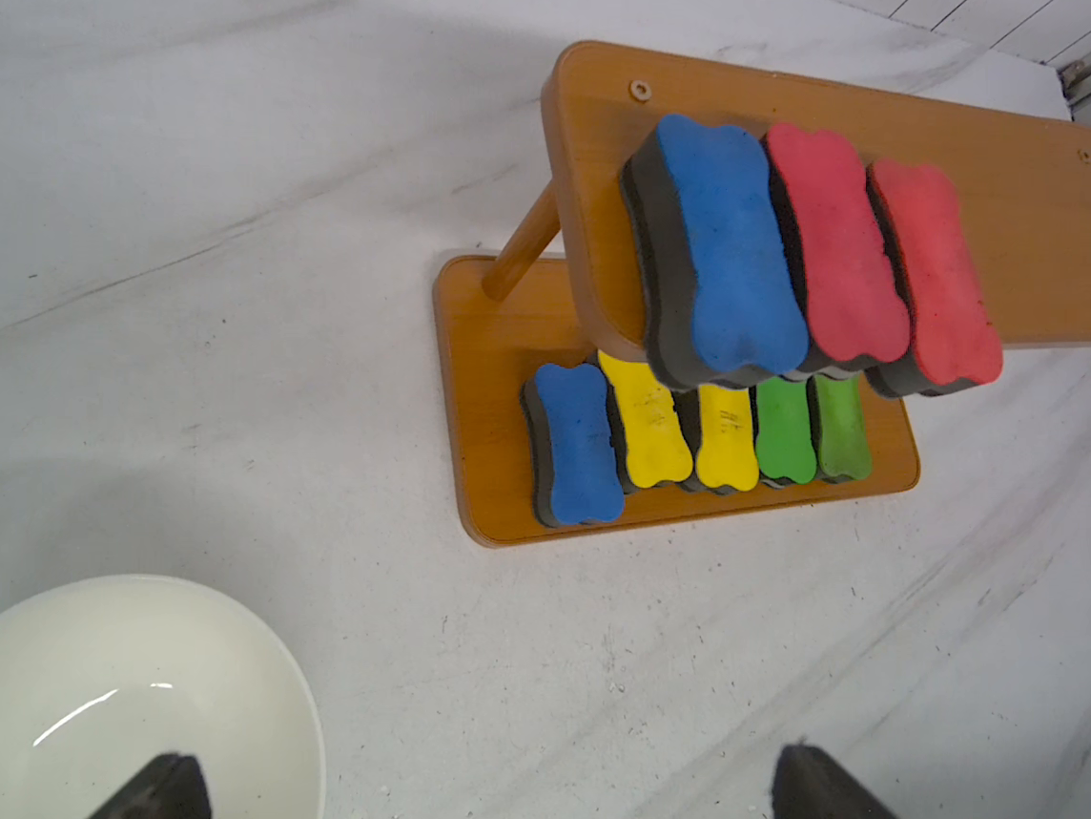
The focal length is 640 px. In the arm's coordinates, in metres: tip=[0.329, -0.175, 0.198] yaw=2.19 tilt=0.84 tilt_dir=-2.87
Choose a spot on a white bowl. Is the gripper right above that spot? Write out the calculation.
White bowl: at (124, 668)
Spot straight below the gripper: (308, 681)
Offset right in the picture: about -0.067 m
Offset up in the picture: about 0.006 m
Picture right, in the arm's axes = (cos(yaw), sin(yaw)) = (cos(2.19), sin(2.19)) = (-0.580, 0.814)
Picture up, in the arm's axes = (-sin(yaw), cos(yaw)) = (-0.814, -0.580)
Move = offset right * picture right + offset up * picture up = -0.067 * (-0.580, 0.814) + 0.006 * (-0.814, -0.580) = (0.034, -0.058) m
Target = tip + move = (0.329, -0.175) + (0.034, -0.058) = (0.363, -0.233) m
Length of the move = sqrt(0.034^2 + (-0.058)^2) = 0.067 m
Lined up (within 0.02 m)? 0.067 >= 0.02, so no
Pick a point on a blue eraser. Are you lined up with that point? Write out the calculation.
Blue eraser: at (563, 394)
Spot straight below the gripper: (308, 681)
Offset right in the picture: about 0.103 m
Offset up in the picture: about 0.116 m
Picture right, in the arm's axes = (cos(yaw), sin(yaw)) = (cos(2.19), sin(2.19)) = (-0.580, 0.814)
Picture up, in the arm's axes = (-sin(yaw), cos(yaw)) = (-0.814, -0.580)
Move = offset right * picture right + offset up * picture up = 0.103 * (-0.580, 0.814) + 0.116 * (-0.814, -0.580) = (-0.154, 0.017) m
Target = tip + move = (0.329, -0.175) + (-0.154, 0.017) = (0.175, -0.158) m
Length of the move = sqrt((-0.154)^2 + 0.017^2) = 0.155 m
Lined up (within 0.02 m)? 0.155 >= 0.02, so no
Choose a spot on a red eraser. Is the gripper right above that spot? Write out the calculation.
Red eraser: at (854, 306)
Spot straight below the gripper: (308, 681)
Offset right in the picture: about 0.122 m
Offset up in the picture: about 0.100 m
Picture right, in the arm's axes = (cos(yaw), sin(yaw)) = (cos(2.19), sin(2.19)) = (-0.580, 0.814)
Picture up, in the arm's axes = (-sin(yaw), cos(yaw)) = (-0.814, -0.580)
Move = offset right * picture right + offset up * picture up = 0.122 * (-0.580, 0.814) + 0.100 * (-0.814, -0.580) = (-0.152, 0.041) m
Target = tip + move = (0.329, -0.175) + (-0.152, 0.041) = (0.177, -0.134) m
Length of the move = sqrt((-0.152)^2 + 0.041^2) = 0.157 m
Lined up (within 0.02 m)? 0.157 >= 0.02, so no
